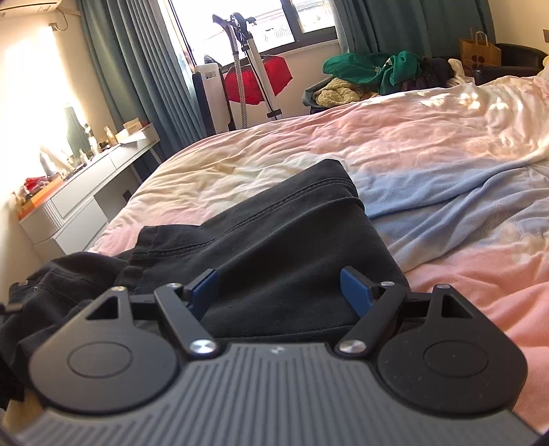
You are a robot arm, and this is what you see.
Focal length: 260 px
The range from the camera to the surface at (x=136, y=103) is 1661 millimeters.
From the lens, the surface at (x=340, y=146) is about 477 millimeters away.
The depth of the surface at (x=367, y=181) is 346 millimeters.
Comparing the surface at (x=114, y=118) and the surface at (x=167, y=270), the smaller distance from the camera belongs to the surface at (x=167, y=270).
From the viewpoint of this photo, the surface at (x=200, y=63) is 1702 millimeters away.
